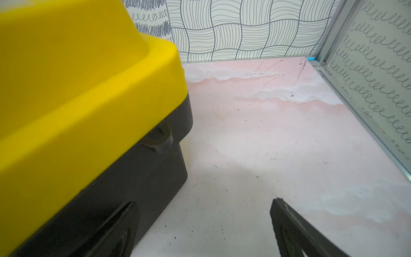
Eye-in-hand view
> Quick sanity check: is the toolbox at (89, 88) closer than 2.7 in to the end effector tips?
nope
